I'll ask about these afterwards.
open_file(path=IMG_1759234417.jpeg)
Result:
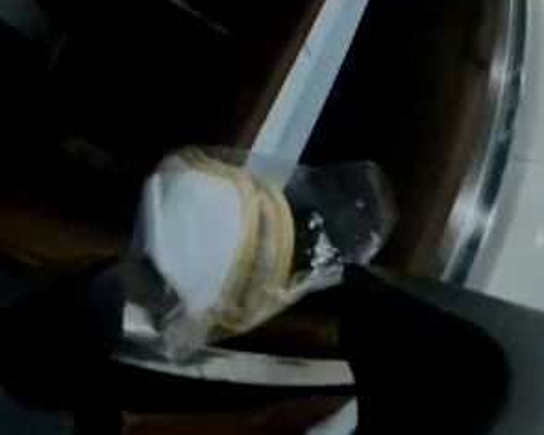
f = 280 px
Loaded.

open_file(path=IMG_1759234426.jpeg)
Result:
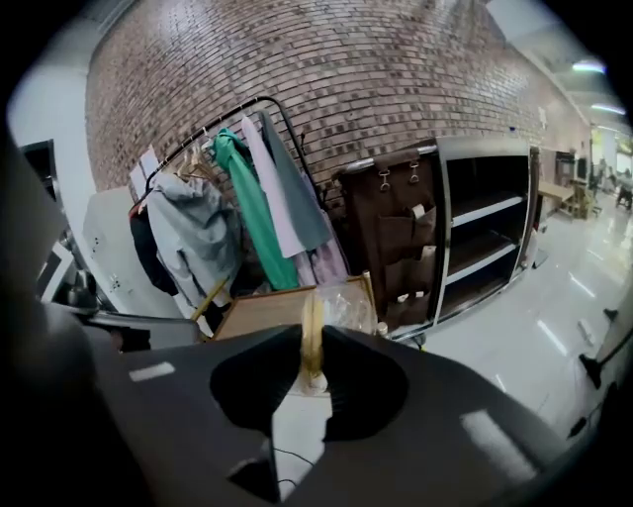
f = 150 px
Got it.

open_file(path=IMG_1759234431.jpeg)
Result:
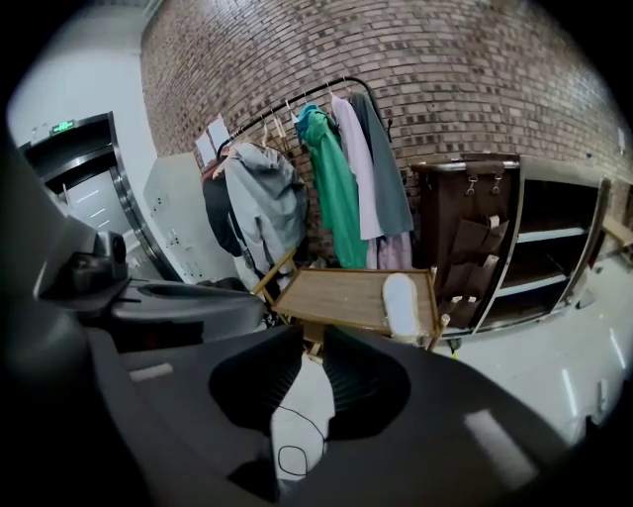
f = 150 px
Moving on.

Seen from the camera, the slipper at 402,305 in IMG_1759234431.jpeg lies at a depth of 16.8 inches.
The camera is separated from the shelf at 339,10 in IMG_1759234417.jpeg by 7.5 inches.
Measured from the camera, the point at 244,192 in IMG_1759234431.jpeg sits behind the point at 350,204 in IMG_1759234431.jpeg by 4.4 inches.
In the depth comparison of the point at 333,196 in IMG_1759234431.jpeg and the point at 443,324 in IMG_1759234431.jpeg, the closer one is the point at 443,324 in IMG_1759234431.jpeg.
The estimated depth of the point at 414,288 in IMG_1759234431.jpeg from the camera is 18.7 inches.
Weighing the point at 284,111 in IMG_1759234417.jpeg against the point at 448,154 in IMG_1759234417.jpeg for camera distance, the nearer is the point at 284,111 in IMG_1759234417.jpeg.
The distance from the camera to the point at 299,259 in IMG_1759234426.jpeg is 28.1 inches.
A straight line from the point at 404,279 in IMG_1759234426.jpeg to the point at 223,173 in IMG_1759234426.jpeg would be 45.9 inches long.
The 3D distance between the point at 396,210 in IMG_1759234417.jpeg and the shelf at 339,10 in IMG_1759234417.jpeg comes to 11.7 inches.
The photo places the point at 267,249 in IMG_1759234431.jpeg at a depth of 31.7 inches.
